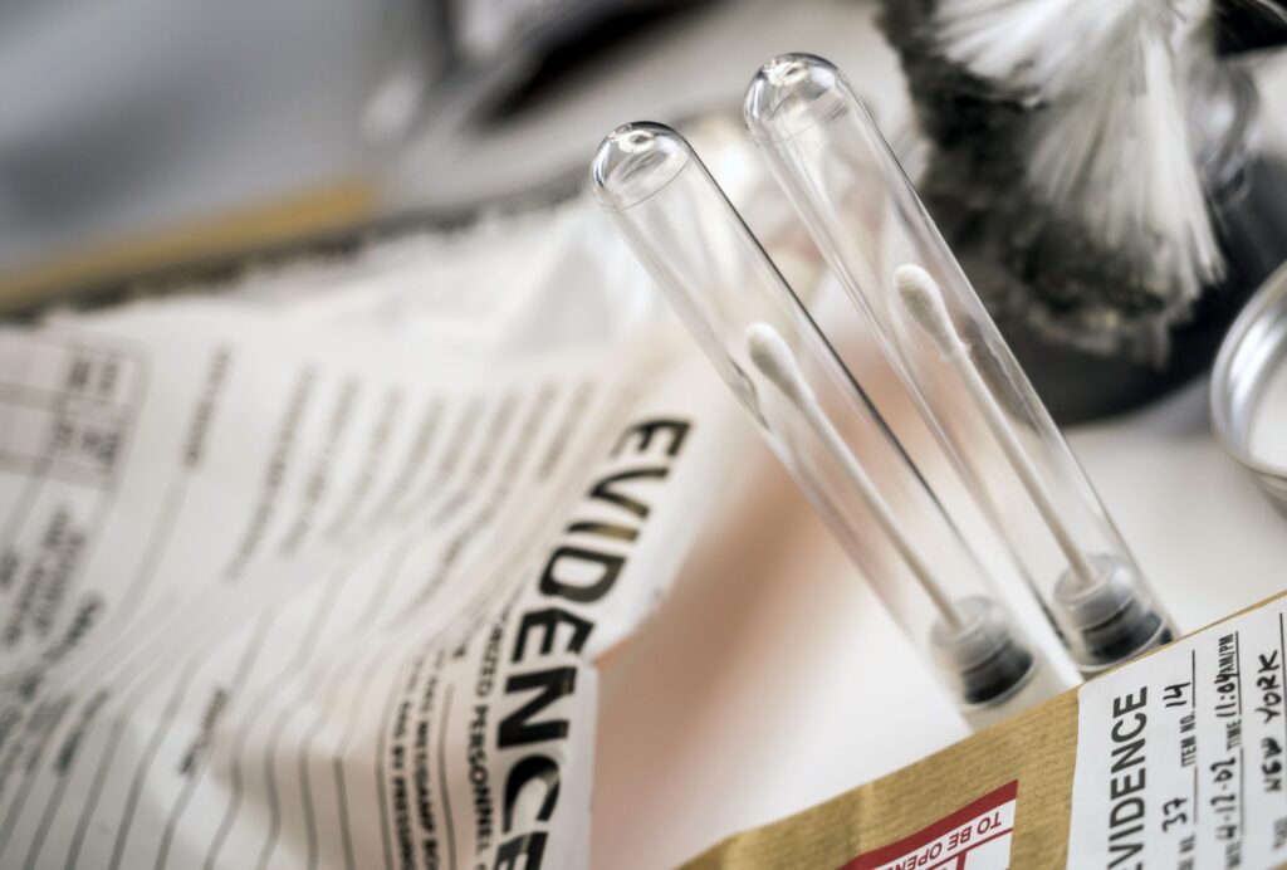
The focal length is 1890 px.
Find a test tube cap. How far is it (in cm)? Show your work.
Pixel: (1107, 615)
Edges: (1060, 577), (1149, 649)
Span in pixels = √((1149 - 1060)² + (649 - 577)²) = 114 px
Actual span ≈ 1.6 cm
Depth = focal length × actual span / span in pixels = 1890 × 1.6 / 114 = 26.5 cm
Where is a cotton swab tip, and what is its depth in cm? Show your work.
Pixel: (926, 306)
Edges: (901, 265), (954, 350)
Span in pixels = √((954 - 901)² + (350 - 265)²) = 100 px
Actual span ≈ 1.3 cm
Depth = focal length × actual span / span in pixels = 1890 × 1.3 / 100 = 24.6 cm
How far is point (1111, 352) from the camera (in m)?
0.304
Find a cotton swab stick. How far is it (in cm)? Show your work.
Pixel: (997, 419)
Edges: (904, 267), (1091, 583)
Span in pixels = √((1091 - 904)² + (583 - 267)²) = 367 px
Actual span ≈ 4.9 cm
Depth = focal length × actual span / span in pixels = 1890 × 4.9 / 367 = 25.2 cm
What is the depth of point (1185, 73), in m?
0.283
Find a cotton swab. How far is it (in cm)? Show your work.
Pixel: (837, 446)
Edges: (752, 323), (958, 627)
Span in pixels = √((958 - 752)² + (627 - 323)²) = 367 px
Actual span ≈ 4.9 cm
Depth = focal length × actual span / span in pixels = 1890 × 4.9 / 367 = 25.2 cm
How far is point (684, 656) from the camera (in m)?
0.313
